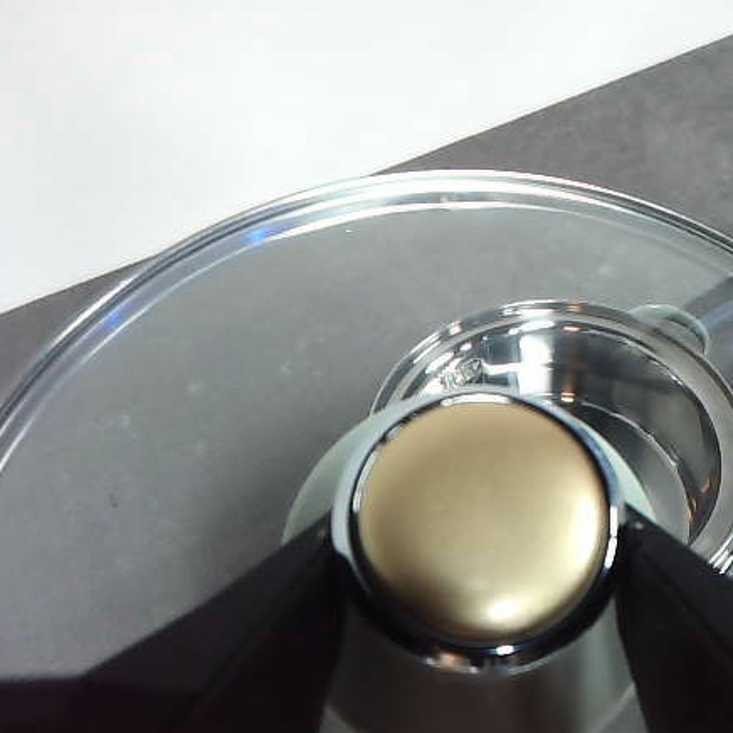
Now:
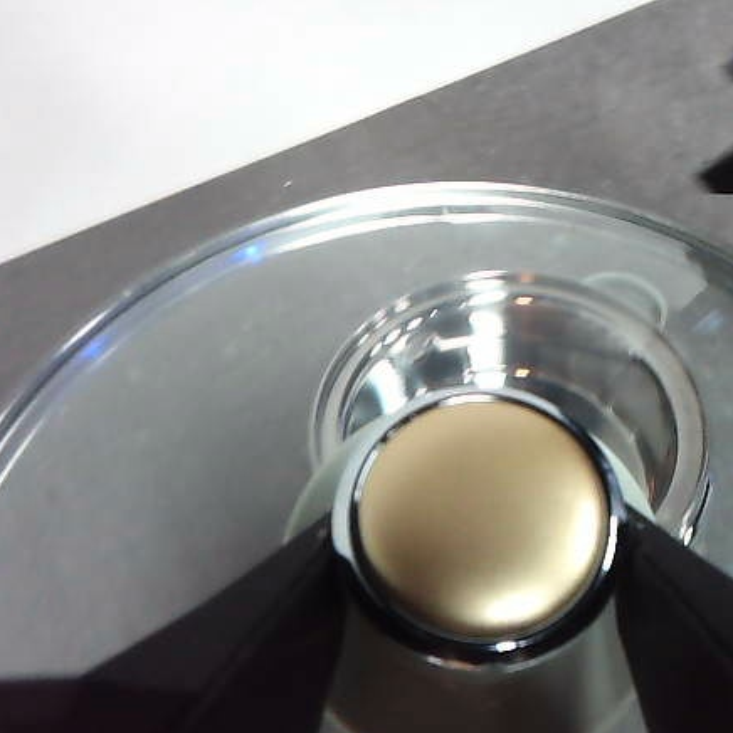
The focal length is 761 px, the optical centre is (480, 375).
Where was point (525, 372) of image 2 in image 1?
[570, 398]
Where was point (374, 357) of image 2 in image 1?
[426, 377]
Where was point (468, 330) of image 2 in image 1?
[516, 356]
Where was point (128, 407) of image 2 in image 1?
[189, 421]
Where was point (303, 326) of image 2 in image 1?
[355, 349]
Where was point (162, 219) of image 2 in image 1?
hidden
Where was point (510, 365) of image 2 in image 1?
[556, 392]
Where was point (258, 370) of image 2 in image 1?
[311, 390]
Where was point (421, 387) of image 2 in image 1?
hidden
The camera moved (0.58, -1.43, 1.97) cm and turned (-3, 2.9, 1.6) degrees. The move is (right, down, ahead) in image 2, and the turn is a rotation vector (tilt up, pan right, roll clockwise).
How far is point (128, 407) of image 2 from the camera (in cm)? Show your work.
In image 1: (189, 421)
Lens distortion: small
Corrected for the turn = (189, 421) rotated by (3, -2.9, -1.6) degrees = (145, 390)
Disparity in x = 145 - 128 = 17 px
Pixels from centre = 145 - 480 = -335 px
Depth = (focal length × move right - pixels from centre × move ahead) / disparity = (761 × 0.58 - (-335) × 1.97) / 17 = (441.38 - (-659.95)) / 17 = 1101.33 / 17 = 64.8 cm
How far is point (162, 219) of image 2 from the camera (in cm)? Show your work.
In image 1: hidden, so can't triangulate
Depth by eye ≈ 80.2 cm
